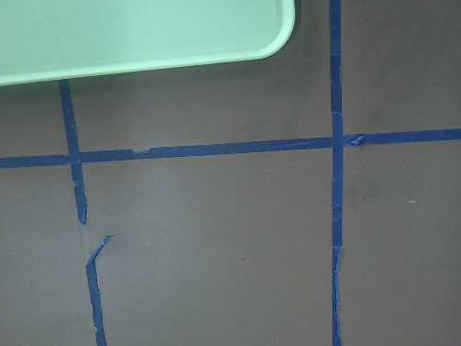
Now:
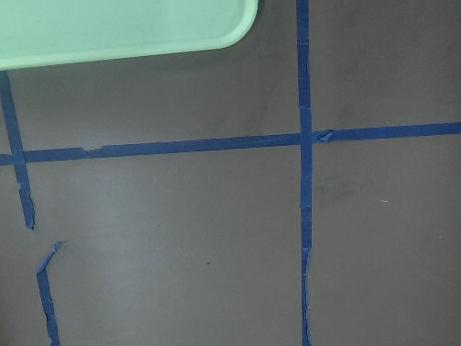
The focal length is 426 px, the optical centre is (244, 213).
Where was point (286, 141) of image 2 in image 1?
[319, 144]
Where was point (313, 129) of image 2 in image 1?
[345, 133]
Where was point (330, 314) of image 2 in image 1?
[359, 311]
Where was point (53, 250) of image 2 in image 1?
[102, 243]
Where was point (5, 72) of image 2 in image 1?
[66, 81]
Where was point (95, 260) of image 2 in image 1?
[140, 254]
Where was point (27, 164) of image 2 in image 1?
[83, 164]
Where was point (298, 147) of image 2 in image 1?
[330, 150]
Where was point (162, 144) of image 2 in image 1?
[204, 146]
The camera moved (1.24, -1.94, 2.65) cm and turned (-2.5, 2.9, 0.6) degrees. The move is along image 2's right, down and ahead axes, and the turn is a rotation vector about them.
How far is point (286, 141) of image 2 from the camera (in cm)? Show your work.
Same point in image 1: (319, 144)
Lens distortion: small
Without the rotation = (319, 144) rotated by (2.5, -2.9, -0.6) degrees = (297, 125)
Disparity in y = 125 - 141 = -16 px
Pixels from centre = 125 - 213 = -88 px
Depth = (focal length * move down - pixels from centre * move ahead) / disparity = (426 * (-1.94) - (-88) * 2.65) / (-16) = (-826.44 - (-233.2)) / (-16) = -593.24 / (-16) = 37.1 cm
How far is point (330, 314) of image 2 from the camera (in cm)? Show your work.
Same point in image 1: (359, 311)
Lens distortion: small
Without the rotation = (359, 311) rotated by (2.5, -2.9, -0.6) degrees = (336, 289)
Disparity in y = 289 - 314 = -25 px
Pixels from centre = 289 - 213 = 76 px
Depth = (focal length * move down - pixels from centre * move ahead) / disparity = (426 * (-1.94) - 76 * 2.65) / (-25) = (-826.44 - 201.4) / (-25) = -1027.84 / (-25) = 41.1 cm
